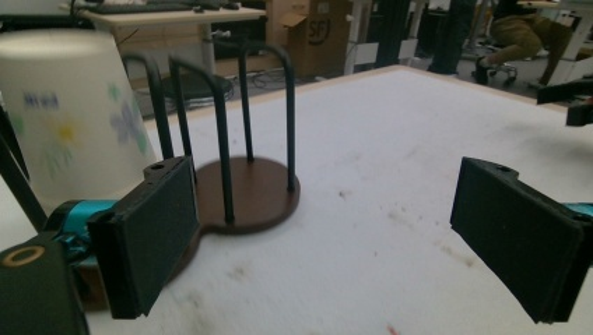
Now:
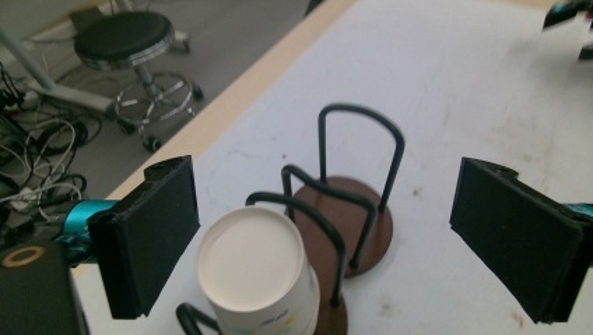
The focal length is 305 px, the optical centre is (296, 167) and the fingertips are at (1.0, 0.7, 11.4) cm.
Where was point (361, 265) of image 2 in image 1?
[237, 224]
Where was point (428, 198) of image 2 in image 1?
[352, 201]
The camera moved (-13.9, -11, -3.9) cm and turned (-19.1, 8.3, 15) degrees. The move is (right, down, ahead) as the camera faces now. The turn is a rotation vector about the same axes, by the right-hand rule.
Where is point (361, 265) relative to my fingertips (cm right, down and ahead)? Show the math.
Same point in image 1: (237, 224)
Lens distortion: small
Corrected for the turn = (237, 224) rotated by (19.1, -8.3, -15) degrees = (195, 142)
Parallax in x = 195 - 361 = -166 px
Pixels from centre = 195 - 296 = -101 px
Depth = (focal length · move right - pixels from centre · move ahead) / parallax = (305 · (-13.9) - (-101) · (-3.9)) / (-166) = (-4239.5 - 393.9) / (-166) = -4633.4 / (-166) = 27.9 cm
Right of the camera = (x - centre x) · depth / focal length = (361 - 296) · 27.9 / 305 = 5.9 cm
Down from the camera = (y - centre y) · depth / focal length = (265 - 167) · 27.9 / 305 = 9.0 cm
Offset = (right, down, depth) - fingertips = (5.9, 9.0, 27.9) - (1.0, 0.7, 11.4) = (4.9, 8.3, 16.5) cm
Would closing now pinch that exact spot? no
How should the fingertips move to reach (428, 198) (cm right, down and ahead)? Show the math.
Same point in image 1: (352, 201)
Lens distortion: small
Corrected for the turn = (352, 201) rotated by (19.1, -8.3, -15) degrees = (302, 89)
Parallax in x = 302 - 428 = -126 px
Pixels from centre = 302 - 296 = 6 px
Depth = (focal length · move right - pixels from centre · move ahead) / parallax = (305 · (-13.9) - 6 · (-3.9)) / (-126) = (-4239.5 - (-23.4)) / (-126) = -4216.1 / (-126) = 33.5 cm
Right of the camera = (x - centre x) · depth / focal length = (428 - 296) · 33.5 / 305 = 14.5 cm
Down from the camera = (y - centre y) · depth / focal length = (198 - 167) · 33.5 / 305 = 3.4 cm
Offset = (right, down, depth) - fingertips = (14.5, 3.4, 33.5) - (1.0, 0.7, 11.4) = (13.5, 2.7, 22.1) cm
Would closing now pinch that exact spot? no
